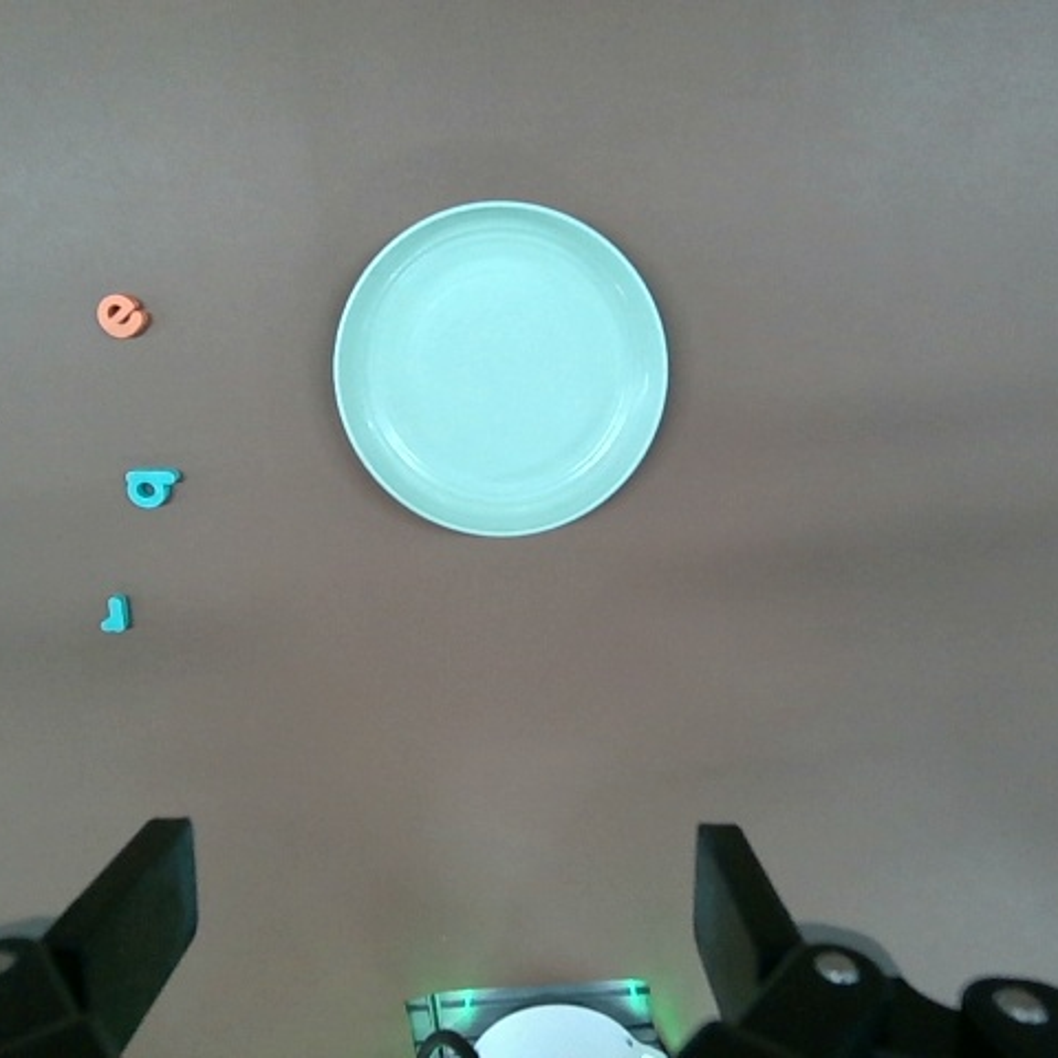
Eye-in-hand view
The width of the blue plate at (501,342) is 19.8 cm.
